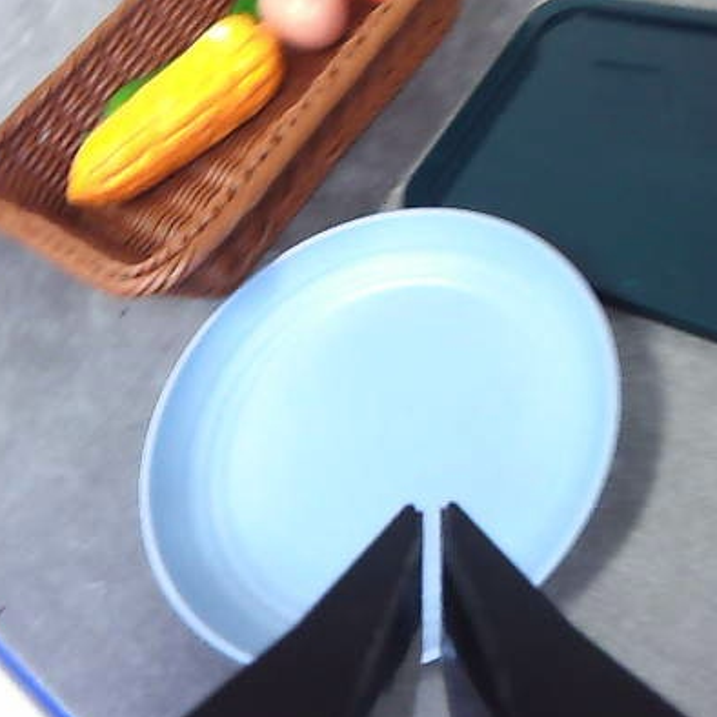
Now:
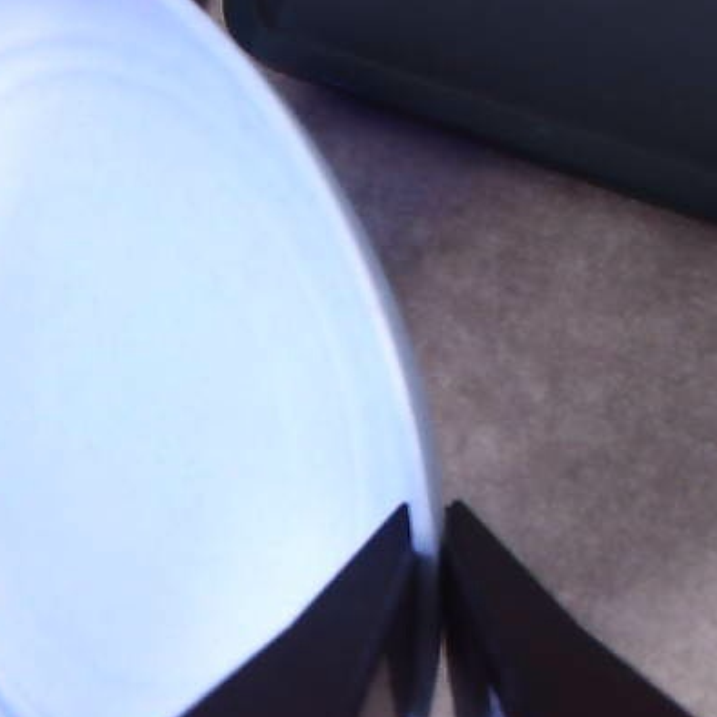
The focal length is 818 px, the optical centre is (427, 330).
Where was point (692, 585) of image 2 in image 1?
out of view
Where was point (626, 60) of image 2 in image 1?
[692, 248]
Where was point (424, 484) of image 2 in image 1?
moved
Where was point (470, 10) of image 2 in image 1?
[581, 212]
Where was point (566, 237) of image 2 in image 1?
[643, 358]
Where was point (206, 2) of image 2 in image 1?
[388, 197]
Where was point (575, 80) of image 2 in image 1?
[655, 258]
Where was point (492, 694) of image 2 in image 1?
on the gripper
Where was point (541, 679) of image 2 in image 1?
on the gripper
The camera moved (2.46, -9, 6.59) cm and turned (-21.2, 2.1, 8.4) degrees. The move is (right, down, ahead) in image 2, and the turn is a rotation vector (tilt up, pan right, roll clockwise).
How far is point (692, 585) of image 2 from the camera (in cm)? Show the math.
In image 1: out of view, so can't triangulate
Depth by eye ~ 21.2 cm
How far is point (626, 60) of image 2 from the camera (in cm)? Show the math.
In image 1: (692, 248)
Lens distortion: small
Without the rotation = (692, 248) rotated by (21.2, -2.1, -8.4) degrees = (649, -124)
Shift in y = -124 - 60 = -184 px
Pixels from centre = -124 - 330 = -454 px
Depth = (focal length * move down - pixels from centre * move ahead) / shift = (818 * (-9) - (-454) * 6.59) / (-184) = (-7362 - (-2991.86)) / (-184) = -4370.14 / (-184) = 23.8 cm
